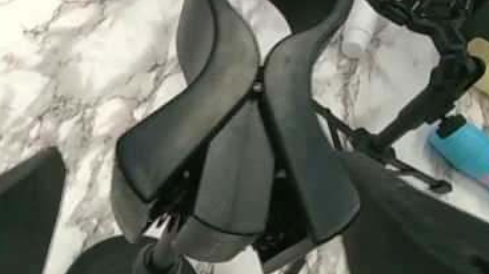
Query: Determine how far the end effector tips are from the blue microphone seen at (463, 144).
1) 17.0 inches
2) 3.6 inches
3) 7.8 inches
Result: 1)
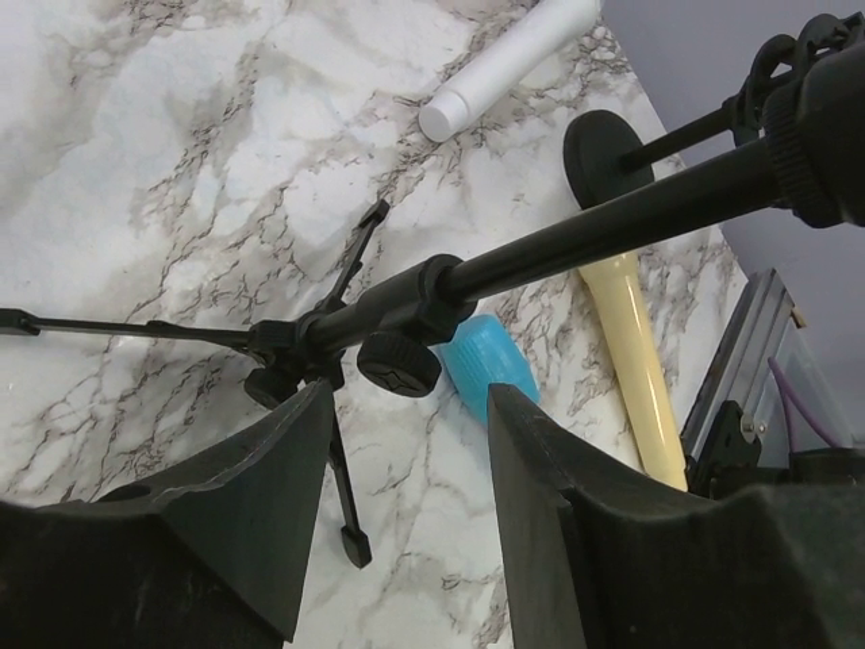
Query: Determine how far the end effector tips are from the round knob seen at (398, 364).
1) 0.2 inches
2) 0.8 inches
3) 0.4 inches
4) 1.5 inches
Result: 2)
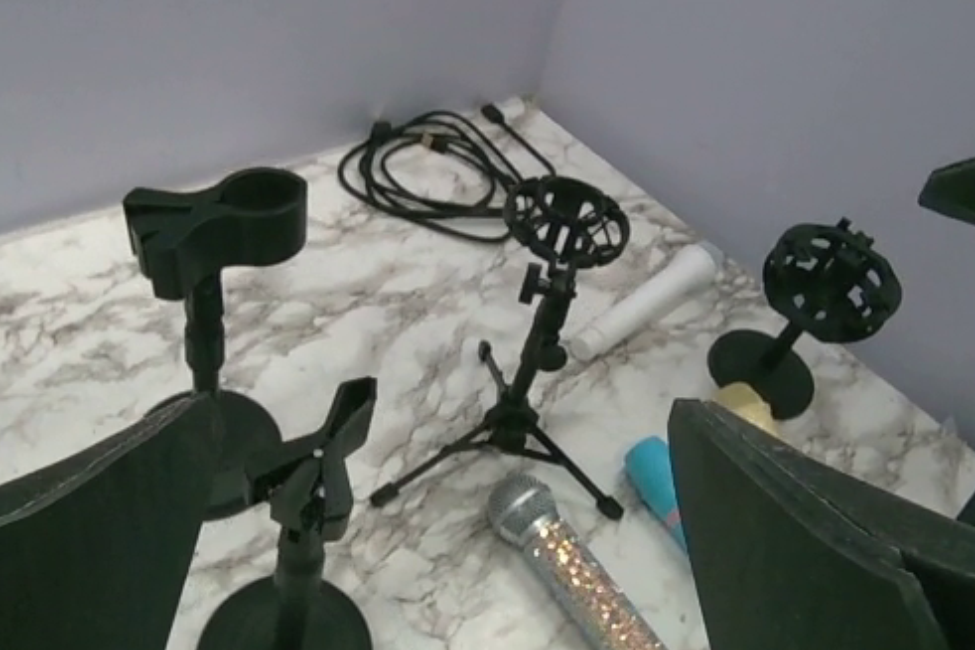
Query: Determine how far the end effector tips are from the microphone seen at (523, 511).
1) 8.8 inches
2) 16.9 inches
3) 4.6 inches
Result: 2)
